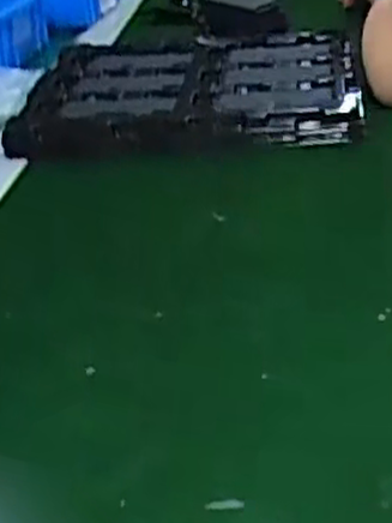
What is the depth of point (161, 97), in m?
0.730
